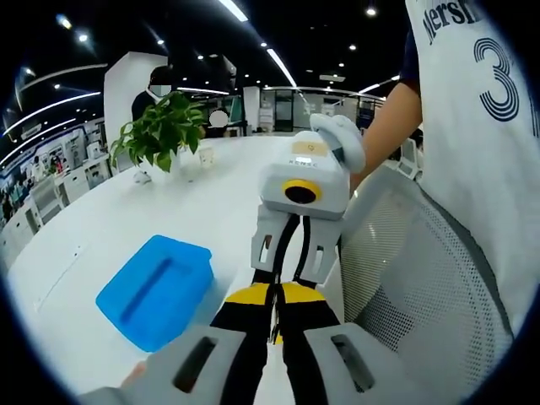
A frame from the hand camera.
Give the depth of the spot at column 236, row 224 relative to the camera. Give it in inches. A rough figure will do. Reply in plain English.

The depth of the spot at column 236, row 224 is 15in.

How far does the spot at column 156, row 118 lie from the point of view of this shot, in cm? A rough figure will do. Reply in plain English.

The distance between the lens and the spot at column 156, row 118 is 46cm.

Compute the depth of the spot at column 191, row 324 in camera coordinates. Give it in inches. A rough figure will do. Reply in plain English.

Measured from the camera, the spot at column 191, row 324 is 7in away.

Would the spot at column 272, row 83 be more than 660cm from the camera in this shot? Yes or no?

no

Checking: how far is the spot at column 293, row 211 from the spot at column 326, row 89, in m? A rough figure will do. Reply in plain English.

The spot at column 326, row 89 lies at a distance from the spot at column 293, row 211 of about 6.43m.

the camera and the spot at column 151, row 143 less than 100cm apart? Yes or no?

yes

